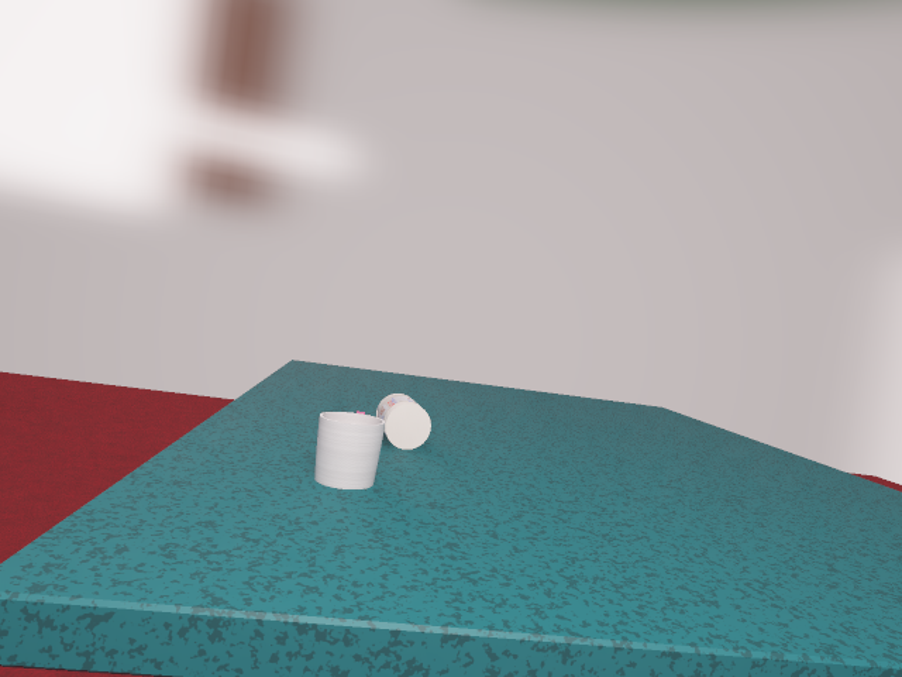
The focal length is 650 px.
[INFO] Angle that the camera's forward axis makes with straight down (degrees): 88
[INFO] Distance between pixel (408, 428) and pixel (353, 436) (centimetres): 16.3
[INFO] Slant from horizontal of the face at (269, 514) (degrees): 0
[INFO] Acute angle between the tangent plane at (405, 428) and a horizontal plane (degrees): 90
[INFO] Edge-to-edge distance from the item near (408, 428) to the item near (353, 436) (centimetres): 10.8
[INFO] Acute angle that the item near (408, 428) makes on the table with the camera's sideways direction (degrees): 76
